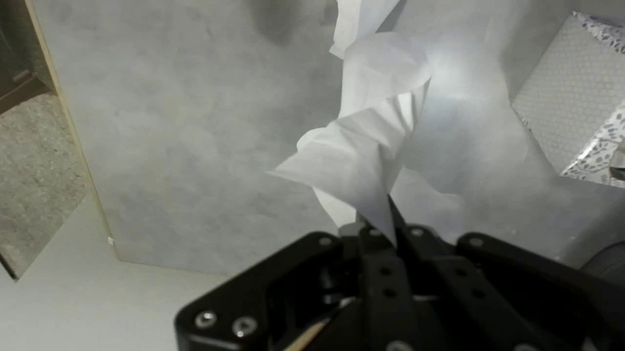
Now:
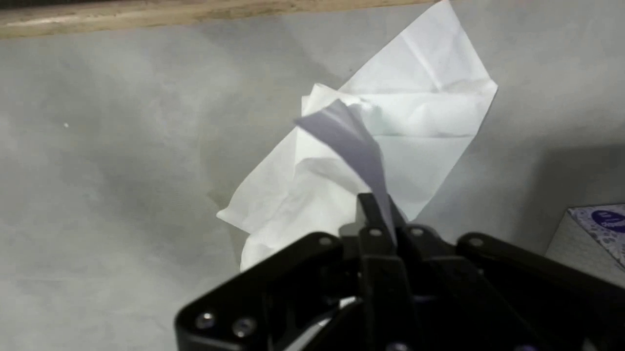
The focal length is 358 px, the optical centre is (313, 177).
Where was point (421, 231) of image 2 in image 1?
on the gripper
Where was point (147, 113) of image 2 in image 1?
out of view
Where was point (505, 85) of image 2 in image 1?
out of view
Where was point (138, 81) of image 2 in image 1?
out of view
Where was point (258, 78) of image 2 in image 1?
out of view
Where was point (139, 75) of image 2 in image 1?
out of view
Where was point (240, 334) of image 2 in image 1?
on the gripper
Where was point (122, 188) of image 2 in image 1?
out of view
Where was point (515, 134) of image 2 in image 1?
out of view
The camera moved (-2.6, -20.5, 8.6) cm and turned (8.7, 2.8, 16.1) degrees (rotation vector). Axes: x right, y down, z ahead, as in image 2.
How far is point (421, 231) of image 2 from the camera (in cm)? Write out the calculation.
Same point in image 1: it moves with the camera, so can't triangulate
Depth: about 12.7 cm
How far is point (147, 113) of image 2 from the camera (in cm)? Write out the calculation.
Same point in image 1: out of view, so can't triangulate
Depth: about 23.3 cm
